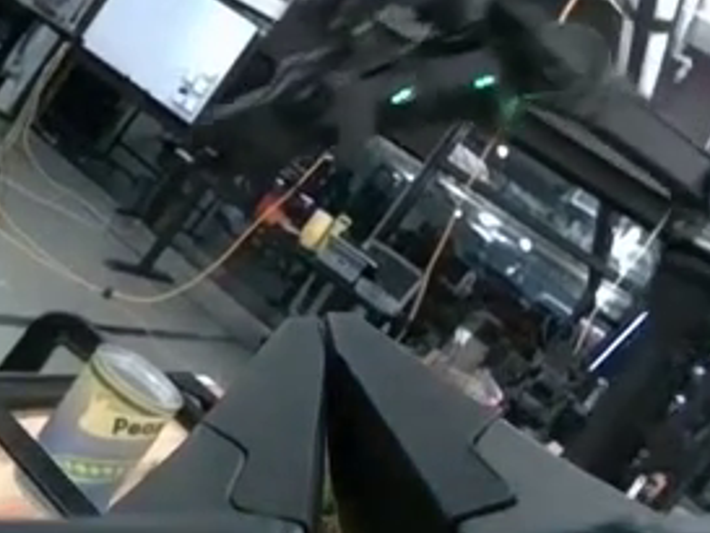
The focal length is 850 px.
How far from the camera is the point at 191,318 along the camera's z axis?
13.858 feet

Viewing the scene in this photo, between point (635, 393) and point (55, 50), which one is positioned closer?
point (635, 393)

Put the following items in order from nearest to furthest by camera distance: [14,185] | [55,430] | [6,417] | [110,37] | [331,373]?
[331,373], [6,417], [55,430], [110,37], [14,185]

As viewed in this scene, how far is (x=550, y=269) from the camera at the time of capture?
160.32 inches

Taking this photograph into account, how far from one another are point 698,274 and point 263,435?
27.96 inches

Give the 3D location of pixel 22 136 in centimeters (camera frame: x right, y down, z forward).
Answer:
(-191.5, -74.4, 460.3)

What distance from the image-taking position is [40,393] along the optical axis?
0.649 metres

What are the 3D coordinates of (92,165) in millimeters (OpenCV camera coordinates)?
(-1506, -578, 4647)

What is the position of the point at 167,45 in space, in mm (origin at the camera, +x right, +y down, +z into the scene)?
(-934, -1099, 4047)

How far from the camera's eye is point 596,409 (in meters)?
0.747

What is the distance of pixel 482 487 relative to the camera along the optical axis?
6.5 centimetres

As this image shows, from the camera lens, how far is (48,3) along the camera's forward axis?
4.299 metres

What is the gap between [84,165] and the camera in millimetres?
4653

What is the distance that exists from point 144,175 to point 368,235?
1358 millimetres

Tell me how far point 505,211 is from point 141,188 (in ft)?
6.479

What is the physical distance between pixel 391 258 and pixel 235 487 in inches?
160.66

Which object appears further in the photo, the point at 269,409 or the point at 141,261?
the point at 141,261

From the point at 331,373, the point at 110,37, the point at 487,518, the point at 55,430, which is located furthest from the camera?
the point at 110,37

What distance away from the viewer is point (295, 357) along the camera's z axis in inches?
3.62

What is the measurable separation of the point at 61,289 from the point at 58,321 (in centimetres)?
325.2

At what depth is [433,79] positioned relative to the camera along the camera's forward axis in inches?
22.57

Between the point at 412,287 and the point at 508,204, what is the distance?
60.2cm

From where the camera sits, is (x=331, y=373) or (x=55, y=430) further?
(x=55, y=430)
